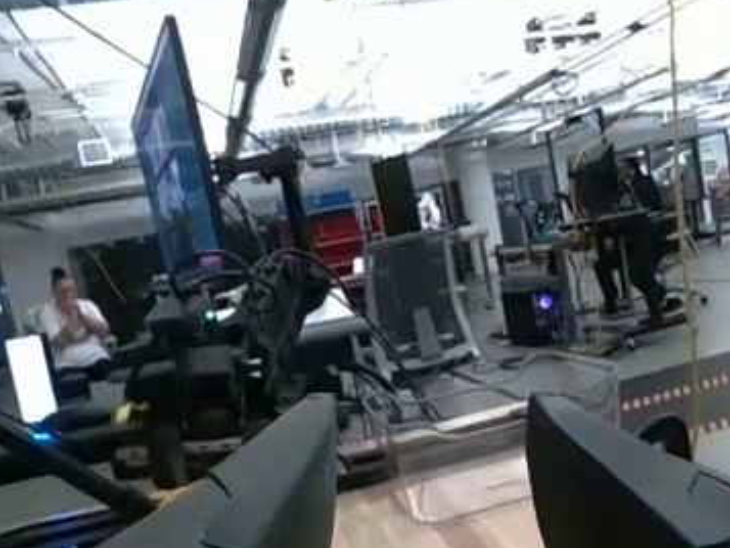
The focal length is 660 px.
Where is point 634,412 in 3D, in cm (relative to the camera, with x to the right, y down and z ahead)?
(136.6, 70.1, 330.4)

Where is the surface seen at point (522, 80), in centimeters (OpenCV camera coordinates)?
(129.1, -157.9, 550.5)

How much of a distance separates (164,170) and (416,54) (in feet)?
14.021

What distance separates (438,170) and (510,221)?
72.5 cm

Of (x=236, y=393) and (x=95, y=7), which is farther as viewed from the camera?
(x=95, y=7)

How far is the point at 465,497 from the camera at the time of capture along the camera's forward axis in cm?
67.0

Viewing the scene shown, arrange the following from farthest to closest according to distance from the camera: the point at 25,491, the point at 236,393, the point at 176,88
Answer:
the point at 176,88 > the point at 25,491 > the point at 236,393

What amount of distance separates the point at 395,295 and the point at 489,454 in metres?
2.481

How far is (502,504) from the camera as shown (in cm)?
64.0

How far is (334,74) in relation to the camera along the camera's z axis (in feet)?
17.442

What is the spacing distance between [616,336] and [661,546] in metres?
5.111

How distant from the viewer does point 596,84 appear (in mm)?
5461

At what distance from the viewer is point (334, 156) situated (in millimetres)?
5420

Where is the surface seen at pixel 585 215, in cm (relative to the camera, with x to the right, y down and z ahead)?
(162.6, -42.4, 489.3)

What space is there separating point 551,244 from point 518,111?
115.7 cm

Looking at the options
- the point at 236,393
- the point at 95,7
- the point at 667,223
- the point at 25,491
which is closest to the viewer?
the point at 236,393

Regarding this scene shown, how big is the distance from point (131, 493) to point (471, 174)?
5.055 m

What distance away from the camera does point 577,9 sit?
17.563 ft

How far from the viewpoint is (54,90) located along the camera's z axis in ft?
16.586

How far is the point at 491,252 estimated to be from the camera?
5483 millimetres

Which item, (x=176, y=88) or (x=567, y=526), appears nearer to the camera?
(x=567, y=526)

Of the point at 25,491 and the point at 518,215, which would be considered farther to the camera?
the point at 518,215

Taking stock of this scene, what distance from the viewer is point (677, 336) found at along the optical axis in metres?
4.645
